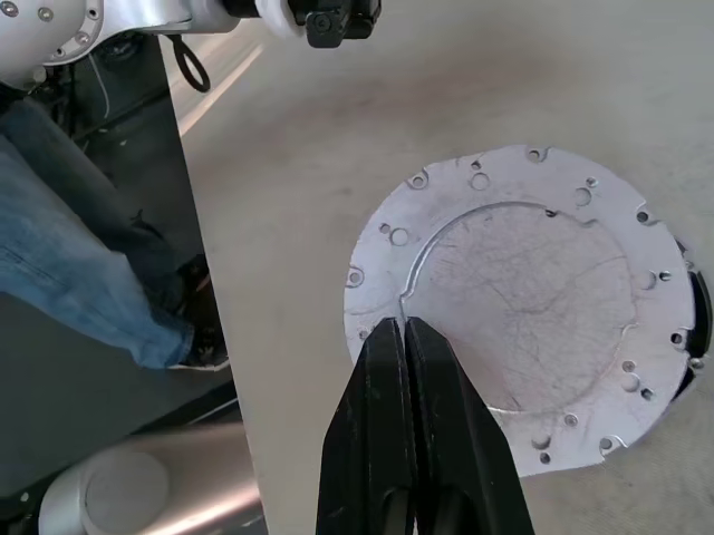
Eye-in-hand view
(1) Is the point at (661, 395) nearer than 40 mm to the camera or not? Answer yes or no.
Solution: No.
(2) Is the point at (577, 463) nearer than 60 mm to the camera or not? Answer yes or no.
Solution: No.
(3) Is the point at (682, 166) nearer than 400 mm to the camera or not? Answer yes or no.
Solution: Yes.
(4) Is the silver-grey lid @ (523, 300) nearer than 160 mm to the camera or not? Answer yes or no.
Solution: Yes.
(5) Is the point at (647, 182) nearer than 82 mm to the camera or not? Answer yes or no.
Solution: No.
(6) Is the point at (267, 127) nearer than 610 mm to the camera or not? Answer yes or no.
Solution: Yes.
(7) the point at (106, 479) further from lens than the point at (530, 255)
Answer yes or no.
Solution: Yes.
